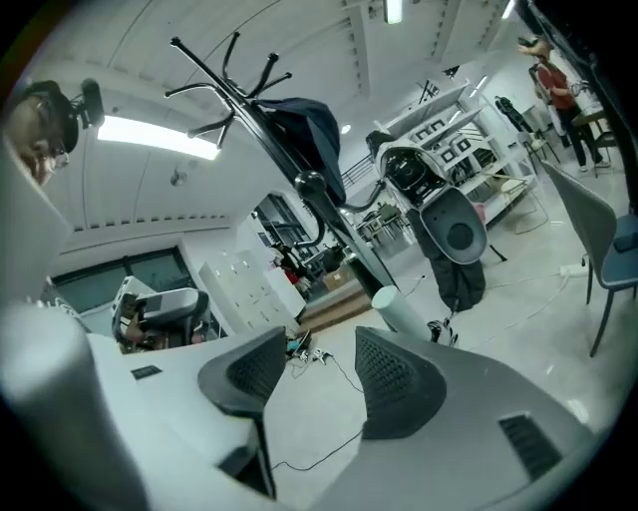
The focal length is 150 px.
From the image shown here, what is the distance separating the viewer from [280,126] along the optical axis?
21.4cm

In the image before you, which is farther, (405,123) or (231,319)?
(231,319)

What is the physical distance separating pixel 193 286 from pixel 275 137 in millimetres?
2933

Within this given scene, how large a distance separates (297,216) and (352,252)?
4.885 meters

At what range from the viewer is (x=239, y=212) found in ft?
10.296

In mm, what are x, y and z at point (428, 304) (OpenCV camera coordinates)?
(1087, 510, 1271)

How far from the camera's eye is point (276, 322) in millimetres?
2406

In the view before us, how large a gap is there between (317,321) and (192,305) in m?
2.491

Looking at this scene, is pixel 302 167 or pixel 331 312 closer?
pixel 302 167

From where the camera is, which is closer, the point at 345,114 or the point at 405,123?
the point at 405,123

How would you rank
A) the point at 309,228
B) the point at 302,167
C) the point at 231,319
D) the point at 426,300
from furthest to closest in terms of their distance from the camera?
the point at 309,228 → the point at 231,319 → the point at 426,300 → the point at 302,167

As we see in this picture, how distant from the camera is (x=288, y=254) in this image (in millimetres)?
4028

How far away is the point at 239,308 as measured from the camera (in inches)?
78.03

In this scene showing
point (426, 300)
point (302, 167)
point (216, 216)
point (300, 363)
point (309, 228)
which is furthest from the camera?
point (309, 228)

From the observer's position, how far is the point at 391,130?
1539mm

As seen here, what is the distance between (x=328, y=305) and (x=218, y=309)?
180.0cm

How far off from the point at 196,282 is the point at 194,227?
41.73 inches

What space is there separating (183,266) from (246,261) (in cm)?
119.8

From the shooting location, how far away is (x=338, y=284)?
116.74 inches

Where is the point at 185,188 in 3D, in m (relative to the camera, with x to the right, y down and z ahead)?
(-1.974, -0.974, 1.695)

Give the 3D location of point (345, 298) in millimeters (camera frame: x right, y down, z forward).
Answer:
(410, 705, 2282)

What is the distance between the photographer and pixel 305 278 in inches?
156.12

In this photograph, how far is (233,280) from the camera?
84.61 inches
